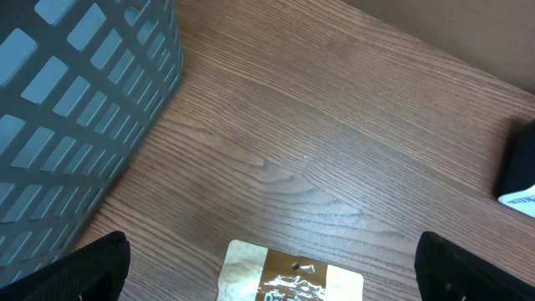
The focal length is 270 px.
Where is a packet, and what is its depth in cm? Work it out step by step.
Position in the image: (266, 275)
Edge pixels: (221, 270), (348, 270)
Span in pixels = 348 - 221 = 127 px
Physical span ≈ 14.1 cm
Distance = focal length × physical span / span in pixels = 270 × 14.1 / 127 = 30.0 cm
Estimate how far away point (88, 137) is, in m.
0.20
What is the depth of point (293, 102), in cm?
34.7
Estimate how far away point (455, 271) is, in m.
0.08
